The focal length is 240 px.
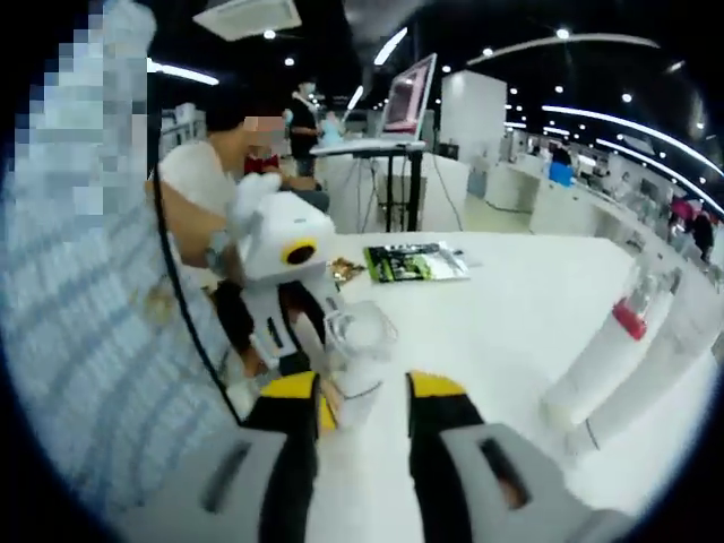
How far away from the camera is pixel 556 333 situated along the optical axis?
9.20 inches

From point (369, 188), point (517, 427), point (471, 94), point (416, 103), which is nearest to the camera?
point (517, 427)

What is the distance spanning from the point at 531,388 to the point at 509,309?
130 millimetres

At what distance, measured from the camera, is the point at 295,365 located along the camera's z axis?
168 millimetres

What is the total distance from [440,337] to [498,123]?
436.4cm

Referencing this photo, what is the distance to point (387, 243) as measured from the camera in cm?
44.9

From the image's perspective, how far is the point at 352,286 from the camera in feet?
1.092

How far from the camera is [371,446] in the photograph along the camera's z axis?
14.9cm

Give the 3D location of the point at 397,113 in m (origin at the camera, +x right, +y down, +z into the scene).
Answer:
(0.102, -0.462, 0.586)

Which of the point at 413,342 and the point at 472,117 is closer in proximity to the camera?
the point at 413,342

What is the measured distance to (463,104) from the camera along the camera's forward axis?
3.066 meters

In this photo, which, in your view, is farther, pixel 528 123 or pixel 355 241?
pixel 528 123

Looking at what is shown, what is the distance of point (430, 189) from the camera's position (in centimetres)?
183.6

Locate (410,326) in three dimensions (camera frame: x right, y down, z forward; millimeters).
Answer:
(55, 66, 267)

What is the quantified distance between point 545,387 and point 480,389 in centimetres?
8.4

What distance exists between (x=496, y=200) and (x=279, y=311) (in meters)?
3.606

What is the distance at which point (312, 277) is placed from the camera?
20.8 cm
